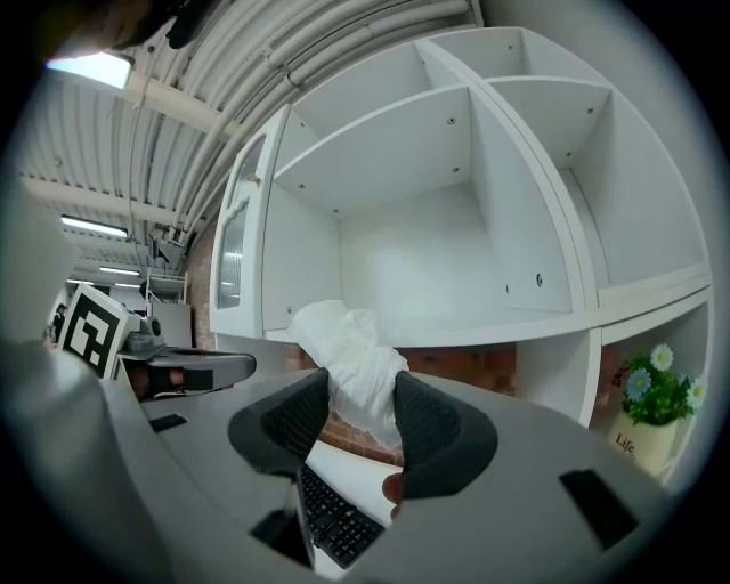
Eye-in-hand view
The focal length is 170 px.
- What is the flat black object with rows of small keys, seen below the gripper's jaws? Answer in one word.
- Keyboard
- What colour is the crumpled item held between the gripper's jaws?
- White
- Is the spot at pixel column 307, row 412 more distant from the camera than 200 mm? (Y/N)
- N
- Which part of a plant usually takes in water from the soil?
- The roots
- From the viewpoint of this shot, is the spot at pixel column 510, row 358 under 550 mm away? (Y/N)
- Y
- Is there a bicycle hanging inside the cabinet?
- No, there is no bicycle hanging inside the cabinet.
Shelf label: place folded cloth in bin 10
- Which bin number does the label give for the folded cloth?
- The label says the folded cloth goes in bin 10.
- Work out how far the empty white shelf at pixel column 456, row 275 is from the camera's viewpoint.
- Approximately 344 mm.
